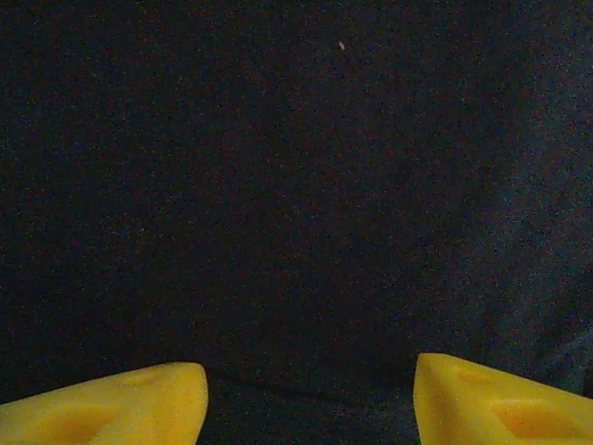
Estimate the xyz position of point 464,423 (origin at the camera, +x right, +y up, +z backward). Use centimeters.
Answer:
(2.6, -3.1, -6.8)

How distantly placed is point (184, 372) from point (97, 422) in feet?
0.065

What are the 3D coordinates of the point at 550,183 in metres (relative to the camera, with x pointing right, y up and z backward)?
(0.066, 0.010, -0.114)

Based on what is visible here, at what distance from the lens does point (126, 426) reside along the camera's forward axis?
2.54 inches

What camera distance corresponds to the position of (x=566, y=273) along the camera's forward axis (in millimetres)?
122

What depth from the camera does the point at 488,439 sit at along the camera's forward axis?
6.1 centimetres

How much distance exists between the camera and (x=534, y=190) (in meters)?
0.114

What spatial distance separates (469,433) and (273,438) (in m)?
0.066

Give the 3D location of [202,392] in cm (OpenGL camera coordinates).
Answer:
(-2.2, -3.9, -10.3)

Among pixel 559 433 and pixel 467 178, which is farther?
pixel 467 178

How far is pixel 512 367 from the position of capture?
0.127 m

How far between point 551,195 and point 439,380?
0.214ft

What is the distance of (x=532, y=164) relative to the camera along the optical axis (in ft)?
0.367

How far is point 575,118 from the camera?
110 mm

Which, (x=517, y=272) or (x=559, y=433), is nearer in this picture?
(x=559, y=433)

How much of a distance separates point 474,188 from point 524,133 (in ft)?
0.059

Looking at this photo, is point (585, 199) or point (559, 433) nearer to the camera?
point (559, 433)

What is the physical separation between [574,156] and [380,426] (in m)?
0.087

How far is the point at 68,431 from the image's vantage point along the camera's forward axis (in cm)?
7.2

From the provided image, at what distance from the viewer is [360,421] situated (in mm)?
121

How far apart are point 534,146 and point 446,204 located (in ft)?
0.087
